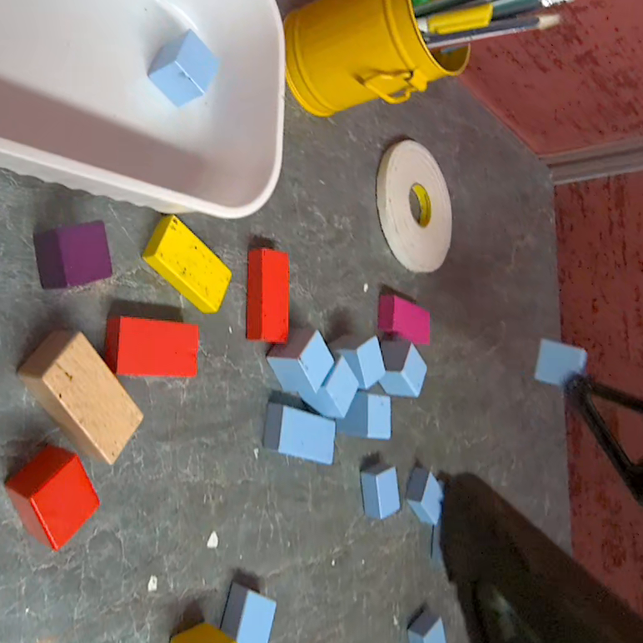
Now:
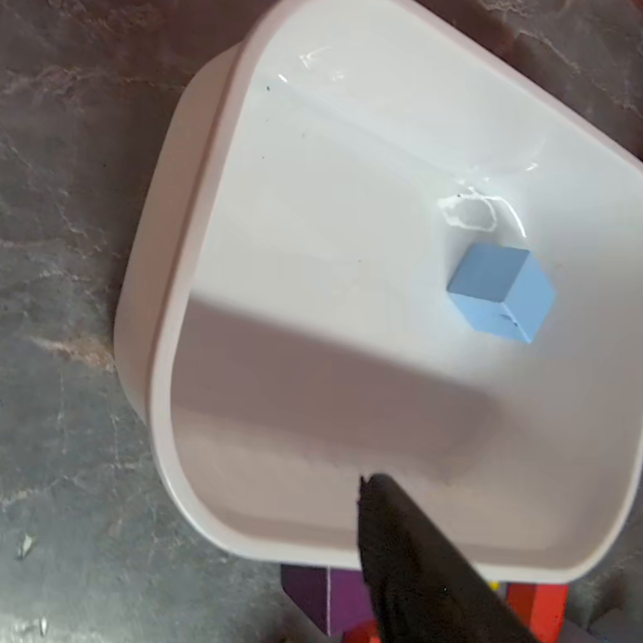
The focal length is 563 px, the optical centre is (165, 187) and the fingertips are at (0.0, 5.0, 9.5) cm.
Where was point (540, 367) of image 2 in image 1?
[224, 121]
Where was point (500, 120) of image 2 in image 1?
out of view
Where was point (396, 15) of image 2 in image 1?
out of view
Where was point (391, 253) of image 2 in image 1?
[97, 43]
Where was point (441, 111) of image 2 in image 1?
out of view
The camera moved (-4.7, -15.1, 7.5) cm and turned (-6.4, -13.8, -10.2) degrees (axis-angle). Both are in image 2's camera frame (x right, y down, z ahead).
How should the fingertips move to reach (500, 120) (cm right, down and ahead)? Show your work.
Match in image 1: out of view, so can't triangulate
Estimated depth ~ 22.6 cm
Right of the camera ~ 13.5 cm
Down from the camera ~ -2.5 cm
From the fingertips = (right, down, depth) - fingertips = (13.5, -2.5, 22.6) - (0.0, 5.0, 9.5) = (13.5, -7.5, 13.1) cm
Would closing now pinch that exact spot? no
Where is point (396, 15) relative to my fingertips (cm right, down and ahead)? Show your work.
Match in image 1: out of view, so can't triangulate
Estimated depth ~ 18.0 cm
Right of the camera ~ 7.4 cm
Down from the camera ~ -5.2 cm
From the fingertips = (right, down, depth) - fingertips = (7.4, -5.2, 18.0) - (0.0, 5.0, 9.5) = (7.4, -10.2, 8.5) cm
Would closing now pinch that exact spot? no
